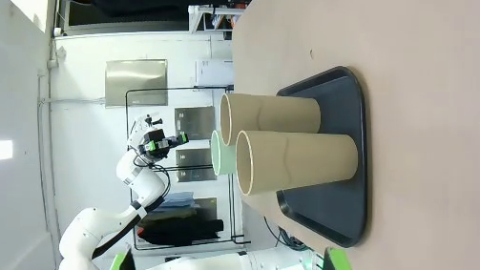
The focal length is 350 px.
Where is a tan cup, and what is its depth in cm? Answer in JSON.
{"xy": [244, 112], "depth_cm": 52.1}
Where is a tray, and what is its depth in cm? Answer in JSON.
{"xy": [331, 209], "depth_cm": 53.7}
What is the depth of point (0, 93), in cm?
260.1
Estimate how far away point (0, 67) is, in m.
2.57
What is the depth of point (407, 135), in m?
0.35
